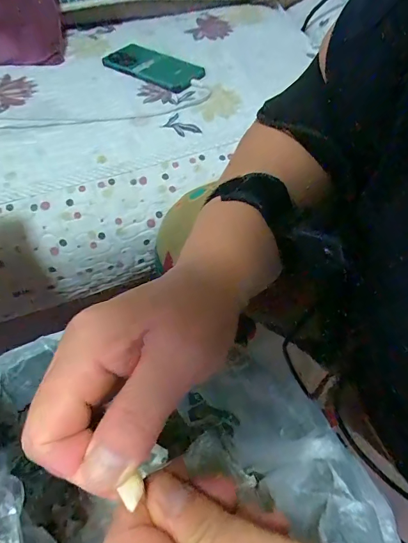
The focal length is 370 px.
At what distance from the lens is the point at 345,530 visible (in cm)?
17.6

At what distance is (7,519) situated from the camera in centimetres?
16.1

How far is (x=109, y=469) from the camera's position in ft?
0.439

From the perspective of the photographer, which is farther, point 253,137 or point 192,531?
point 253,137

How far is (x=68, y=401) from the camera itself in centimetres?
13.9

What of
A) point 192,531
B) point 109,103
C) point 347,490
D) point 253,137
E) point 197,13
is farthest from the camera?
point 197,13

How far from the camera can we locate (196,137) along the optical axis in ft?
1.628

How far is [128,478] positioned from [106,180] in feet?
1.250

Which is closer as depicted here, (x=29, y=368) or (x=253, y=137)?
(x=29, y=368)

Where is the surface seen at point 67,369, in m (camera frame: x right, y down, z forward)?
(-0.052, 0.037, 0.142)

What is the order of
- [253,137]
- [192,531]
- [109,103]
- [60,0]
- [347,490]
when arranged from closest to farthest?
[192,531]
[347,490]
[253,137]
[109,103]
[60,0]

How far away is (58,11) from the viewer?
2.080 ft

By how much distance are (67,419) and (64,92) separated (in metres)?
0.545

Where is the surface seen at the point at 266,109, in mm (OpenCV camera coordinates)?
(54, -139, 320)

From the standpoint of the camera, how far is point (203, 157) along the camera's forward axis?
0.482 metres

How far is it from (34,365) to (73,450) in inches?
4.01

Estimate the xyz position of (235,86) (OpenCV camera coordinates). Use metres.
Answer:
(0.047, -0.280, 0.565)

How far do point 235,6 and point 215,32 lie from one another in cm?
9.3

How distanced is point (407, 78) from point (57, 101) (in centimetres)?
45.9

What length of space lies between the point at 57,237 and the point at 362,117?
13.48 inches

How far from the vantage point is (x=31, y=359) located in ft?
0.732

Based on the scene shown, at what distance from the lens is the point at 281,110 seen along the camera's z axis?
298 millimetres
